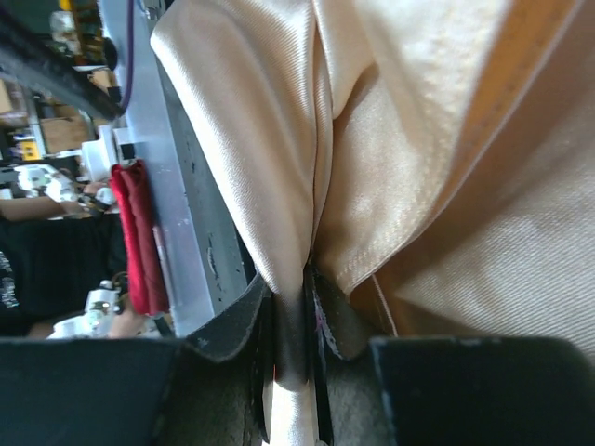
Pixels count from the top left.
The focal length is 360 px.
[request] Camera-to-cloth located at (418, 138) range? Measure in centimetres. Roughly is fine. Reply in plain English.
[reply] Along the camera's viewing axis, the cloth located at (418, 138) is 8 cm out.
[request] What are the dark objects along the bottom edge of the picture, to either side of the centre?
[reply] They are the black fingers of a gripper.
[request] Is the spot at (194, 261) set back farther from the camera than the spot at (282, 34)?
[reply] Yes
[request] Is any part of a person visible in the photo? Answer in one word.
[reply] Yes
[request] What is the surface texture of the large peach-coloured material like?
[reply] It has a fine woven texture with soft folds.
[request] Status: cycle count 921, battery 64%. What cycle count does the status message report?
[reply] 921 cycles
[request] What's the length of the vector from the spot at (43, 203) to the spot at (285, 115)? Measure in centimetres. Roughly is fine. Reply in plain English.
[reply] Going straight from the spot at (43, 203) to the spot at (285, 115) covers 108 cm.
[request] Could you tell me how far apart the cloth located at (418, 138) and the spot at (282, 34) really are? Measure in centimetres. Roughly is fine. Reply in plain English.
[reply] Measured in 3D, the distance from the cloth located at (418, 138) to the spot at (282, 34) is 5 cm.
